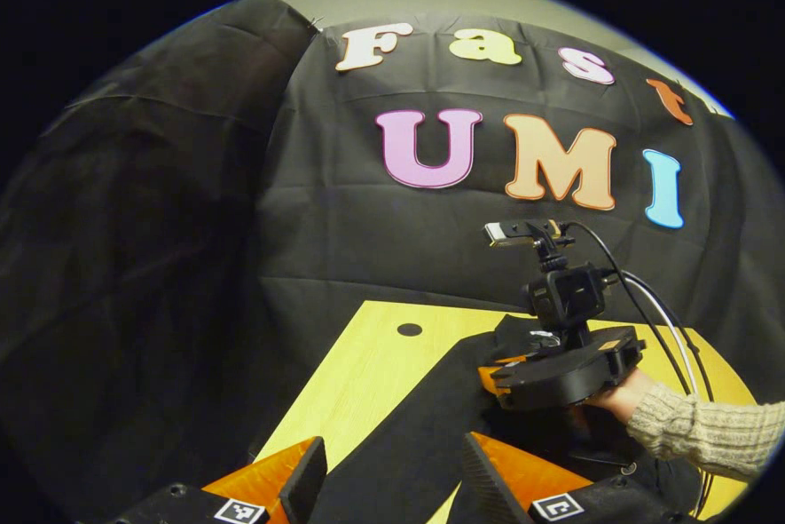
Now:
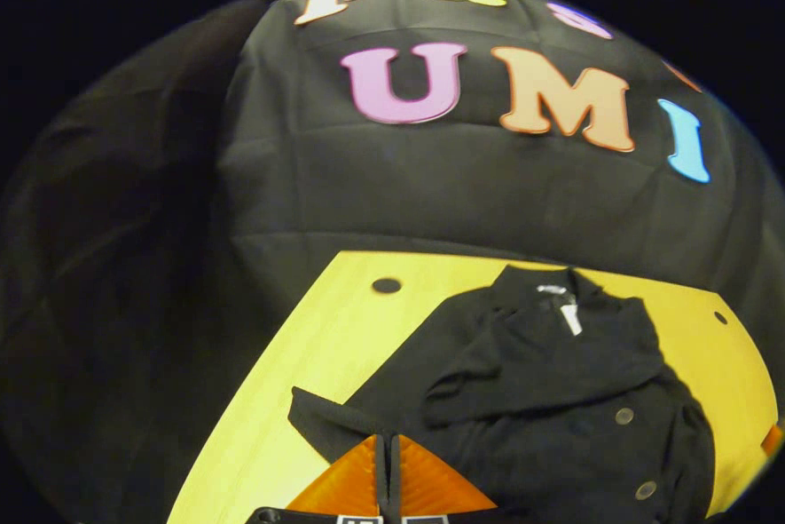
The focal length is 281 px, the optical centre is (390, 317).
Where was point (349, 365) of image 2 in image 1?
[389, 384]
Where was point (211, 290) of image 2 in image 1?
[239, 323]
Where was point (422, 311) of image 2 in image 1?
[440, 350]
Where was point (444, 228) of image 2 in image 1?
[452, 283]
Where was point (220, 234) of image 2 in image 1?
[251, 272]
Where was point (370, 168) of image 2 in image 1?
[392, 227]
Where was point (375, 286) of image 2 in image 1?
[400, 329]
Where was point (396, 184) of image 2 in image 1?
[414, 243]
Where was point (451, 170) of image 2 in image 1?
[461, 233]
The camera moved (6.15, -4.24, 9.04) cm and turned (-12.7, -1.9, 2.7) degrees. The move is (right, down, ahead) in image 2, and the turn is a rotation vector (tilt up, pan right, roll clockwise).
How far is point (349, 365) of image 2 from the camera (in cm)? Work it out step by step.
Match in image 1: (389, 384)
Lens distortion: too large to triangulate
Estimated depth ≈ 31.6 cm
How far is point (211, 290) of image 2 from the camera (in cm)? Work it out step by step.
Match in image 1: (239, 323)
Lens distortion: too large to triangulate
Estimated depth ≈ 62.3 cm
